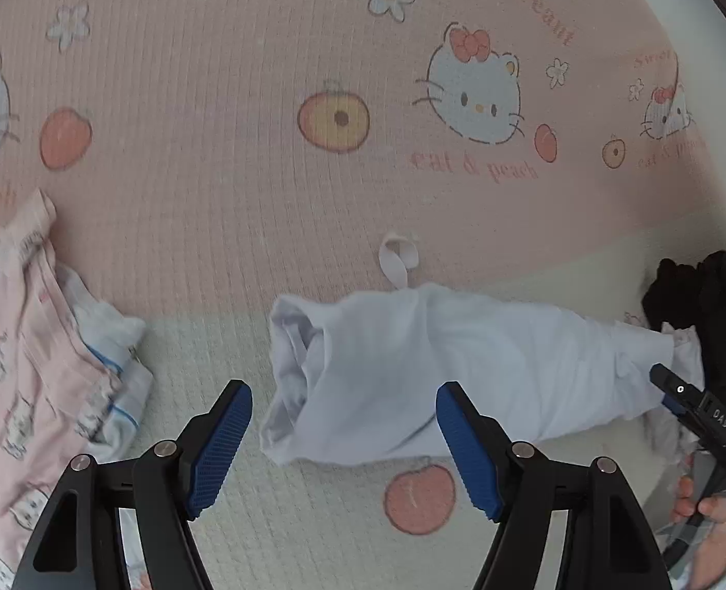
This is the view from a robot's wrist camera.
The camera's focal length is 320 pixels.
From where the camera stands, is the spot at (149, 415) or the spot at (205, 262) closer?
spot at (149, 415)
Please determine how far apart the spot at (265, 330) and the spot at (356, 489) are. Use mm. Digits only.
129
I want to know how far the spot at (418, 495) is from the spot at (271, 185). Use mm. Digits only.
278
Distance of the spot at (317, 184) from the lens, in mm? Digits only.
270
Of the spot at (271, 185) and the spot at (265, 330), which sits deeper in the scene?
spot at (271, 185)
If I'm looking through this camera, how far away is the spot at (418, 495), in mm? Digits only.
199
